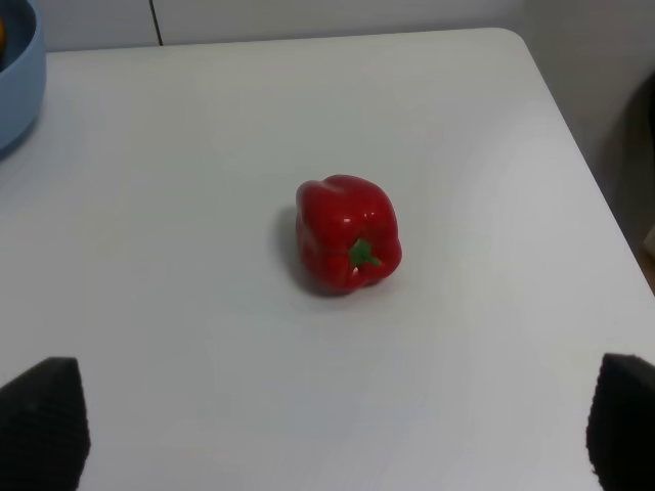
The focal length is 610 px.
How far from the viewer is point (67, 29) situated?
24.77 inches

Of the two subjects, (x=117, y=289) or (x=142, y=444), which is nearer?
(x=142, y=444)

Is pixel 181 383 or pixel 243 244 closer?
pixel 181 383

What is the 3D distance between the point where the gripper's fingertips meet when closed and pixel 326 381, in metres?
0.300

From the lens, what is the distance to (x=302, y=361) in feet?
1.389

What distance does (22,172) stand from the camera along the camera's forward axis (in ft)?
1.777

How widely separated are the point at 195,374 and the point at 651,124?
74.8 centimetres

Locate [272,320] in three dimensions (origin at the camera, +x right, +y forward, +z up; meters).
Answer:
(-0.038, 0.444, -0.052)

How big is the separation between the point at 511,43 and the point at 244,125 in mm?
305

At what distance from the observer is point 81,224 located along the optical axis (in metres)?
0.503

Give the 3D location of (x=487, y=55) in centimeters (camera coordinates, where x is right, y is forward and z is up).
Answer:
(17.0, 65.0, 20.3)

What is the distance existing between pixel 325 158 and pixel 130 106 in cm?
20.2

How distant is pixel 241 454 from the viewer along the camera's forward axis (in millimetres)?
383

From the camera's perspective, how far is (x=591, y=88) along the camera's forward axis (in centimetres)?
80.2

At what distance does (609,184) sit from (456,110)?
0.490 m

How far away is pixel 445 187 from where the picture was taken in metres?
0.528

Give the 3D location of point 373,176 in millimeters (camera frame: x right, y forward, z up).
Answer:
(42, 538, 64)

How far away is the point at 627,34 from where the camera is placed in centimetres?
73.5

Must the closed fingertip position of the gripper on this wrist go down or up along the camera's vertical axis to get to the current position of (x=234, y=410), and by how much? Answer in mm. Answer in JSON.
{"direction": "down", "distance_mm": 74}

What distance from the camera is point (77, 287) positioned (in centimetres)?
46.3

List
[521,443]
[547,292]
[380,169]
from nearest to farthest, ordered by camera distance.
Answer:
[521,443], [547,292], [380,169]

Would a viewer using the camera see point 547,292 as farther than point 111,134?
No

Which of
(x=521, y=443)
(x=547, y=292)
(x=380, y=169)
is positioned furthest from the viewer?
(x=380, y=169)

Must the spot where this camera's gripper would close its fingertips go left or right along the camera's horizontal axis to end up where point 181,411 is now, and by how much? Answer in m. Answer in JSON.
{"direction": "left", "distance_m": 0.097}

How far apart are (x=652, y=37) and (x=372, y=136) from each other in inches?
16.42

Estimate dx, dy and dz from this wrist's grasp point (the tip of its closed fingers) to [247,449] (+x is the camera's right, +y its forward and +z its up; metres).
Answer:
(-0.053, 0.265, -0.094)

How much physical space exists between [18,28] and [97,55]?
104 mm
